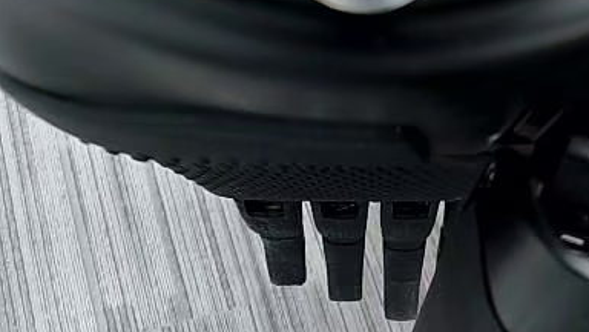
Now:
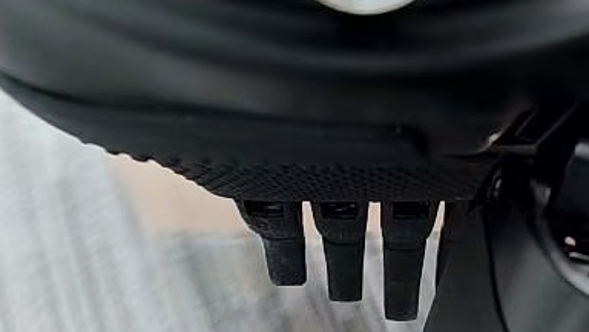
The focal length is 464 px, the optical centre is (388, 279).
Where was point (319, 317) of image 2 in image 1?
hidden
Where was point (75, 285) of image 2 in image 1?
[228, 231]
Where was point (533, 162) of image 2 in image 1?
on the gripper
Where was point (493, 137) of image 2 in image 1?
on the gripper
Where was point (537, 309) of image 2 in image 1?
on the gripper
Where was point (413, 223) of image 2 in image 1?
on the gripper
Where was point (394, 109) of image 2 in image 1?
on the gripper
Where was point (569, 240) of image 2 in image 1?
on the gripper
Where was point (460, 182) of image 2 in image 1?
on the gripper
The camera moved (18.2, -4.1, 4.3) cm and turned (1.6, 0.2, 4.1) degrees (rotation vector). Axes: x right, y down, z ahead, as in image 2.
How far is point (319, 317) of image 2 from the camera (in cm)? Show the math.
Match in image 1: hidden, so can't triangulate
Depth by eye ≈ 65.5 cm
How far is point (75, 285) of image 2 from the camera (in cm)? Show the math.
Match in image 1: (228, 231)
Lens distortion: small
With the camera's turn undone = (228, 231) rotated by (-1.6, -0.2, -4.1) degrees = (224, 256)
Shift in x = 224 - 75 = 149 px
Pixels from centre = 224 - 388 = -164 px
Depth = (focal length * move right - pixels from centre * move ahead) / shift = (464 * 18.2 - (-164) * 4.3) / 149 = (8444.8 - (-705.2)) / 149 = 9150 / 149 = 61.4 cm
